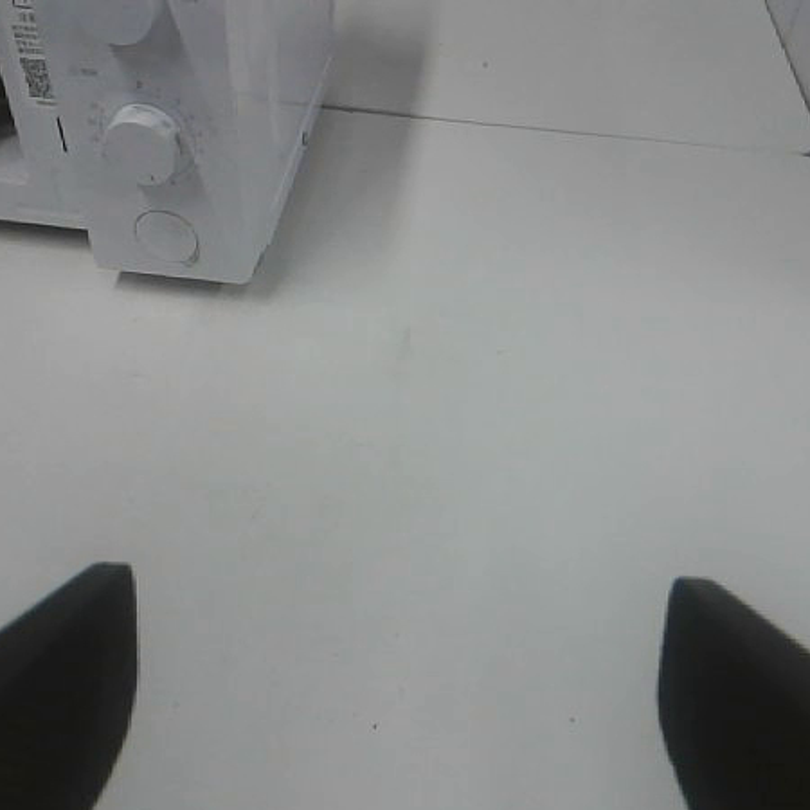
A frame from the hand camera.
How wide is the round button at pixel (x=168, y=238) from the gripper's point of view? Tell me briefly.
Measured across, the round button at pixel (x=168, y=238) comes to 1.4 inches.

Compute the depth of the round button at pixel (x=168, y=238) in camera coordinates. Tell me briefly.
The round button at pixel (x=168, y=238) is at a depth of 20.0 inches.

